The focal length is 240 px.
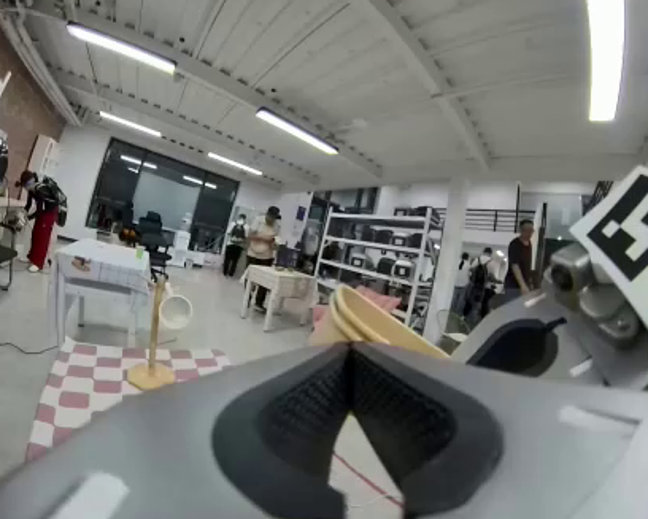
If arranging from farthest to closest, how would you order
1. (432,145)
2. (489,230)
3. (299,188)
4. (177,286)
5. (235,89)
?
(489,230), (299,188), (177,286), (432,145), (235,89)

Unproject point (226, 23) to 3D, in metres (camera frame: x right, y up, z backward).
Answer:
(-0.902, 2.012, -1.422)

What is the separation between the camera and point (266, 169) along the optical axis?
4.718 m

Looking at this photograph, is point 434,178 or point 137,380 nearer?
point 137,380

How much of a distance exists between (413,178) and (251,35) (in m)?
2.970

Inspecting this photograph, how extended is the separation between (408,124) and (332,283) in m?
2.708

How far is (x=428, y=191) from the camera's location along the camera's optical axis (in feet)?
17.195

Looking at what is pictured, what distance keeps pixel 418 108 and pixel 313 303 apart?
115.70 inches

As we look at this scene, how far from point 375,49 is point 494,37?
939mm

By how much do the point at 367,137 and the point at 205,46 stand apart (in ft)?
7.520

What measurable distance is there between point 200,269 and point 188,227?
1.060 metres

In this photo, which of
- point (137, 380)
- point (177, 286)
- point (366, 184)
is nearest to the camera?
point (137, 380)

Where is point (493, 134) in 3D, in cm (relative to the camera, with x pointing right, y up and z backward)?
(191.0, 138.2, -209.6)

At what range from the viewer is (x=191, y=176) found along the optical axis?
5085mm

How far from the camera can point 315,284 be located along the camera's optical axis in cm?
354.5

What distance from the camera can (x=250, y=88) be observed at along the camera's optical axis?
2379 mm

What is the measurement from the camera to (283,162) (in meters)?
4.791

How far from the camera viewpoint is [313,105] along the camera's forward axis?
2.561 m

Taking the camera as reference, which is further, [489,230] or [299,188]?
[489,230]

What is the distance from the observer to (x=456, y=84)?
1.595m

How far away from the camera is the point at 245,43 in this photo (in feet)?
5.482

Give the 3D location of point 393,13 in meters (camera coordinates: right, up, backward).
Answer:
(0.434, 1.610, -1.051)

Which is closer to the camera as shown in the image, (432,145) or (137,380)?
(137,380)
